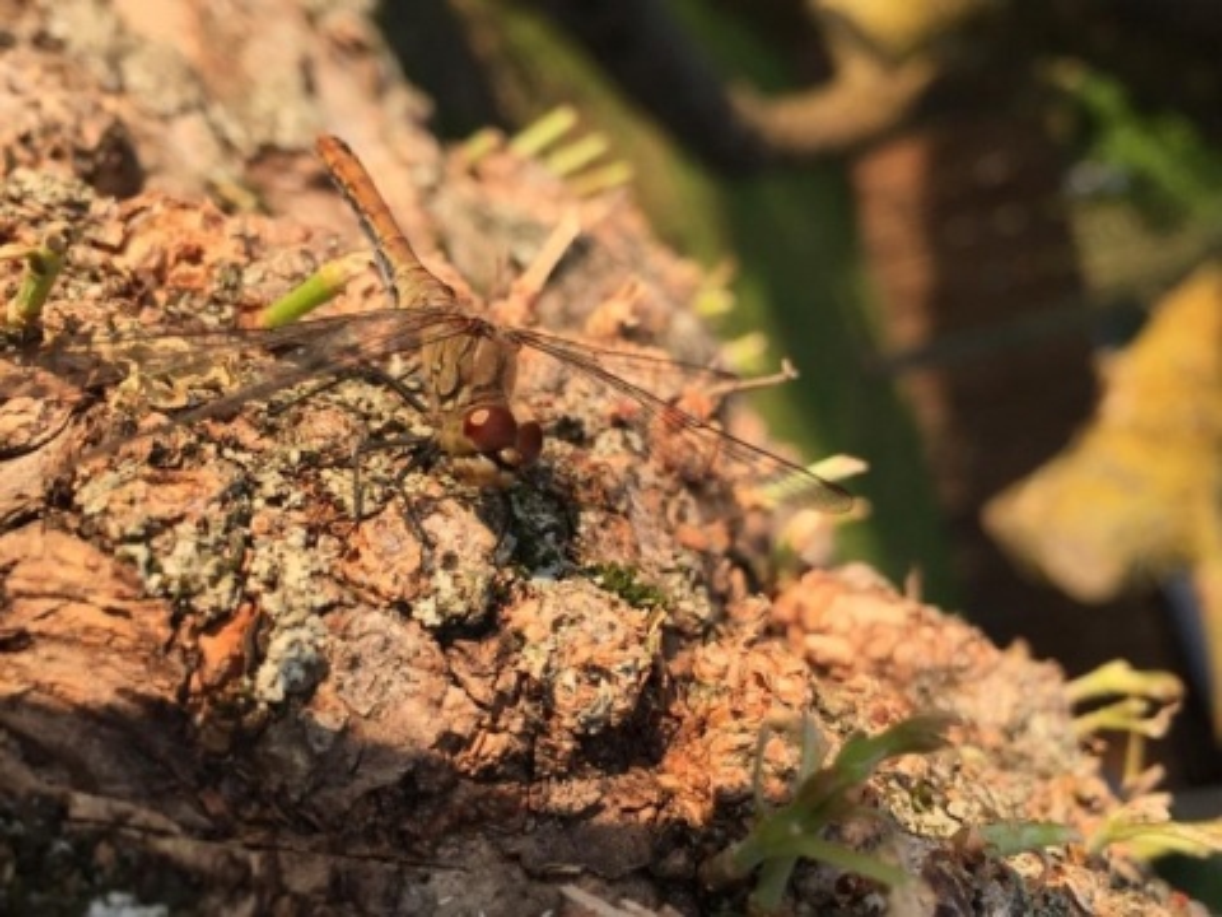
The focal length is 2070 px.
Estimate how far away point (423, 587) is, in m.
0.12
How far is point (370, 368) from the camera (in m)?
0.14
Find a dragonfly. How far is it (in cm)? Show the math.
Location: (472, 365)
Opposite edges: (136, 360), (849, 497)
Apparent size = sqrt((849 - 136)**2 + (497 - 360)**2) = 726 px
Actual size ~ 4.9 cm
Distance = focal length * actual size / apparent size = 2070 * 4.9 / 726 = 14.0 cm
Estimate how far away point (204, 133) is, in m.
0.16
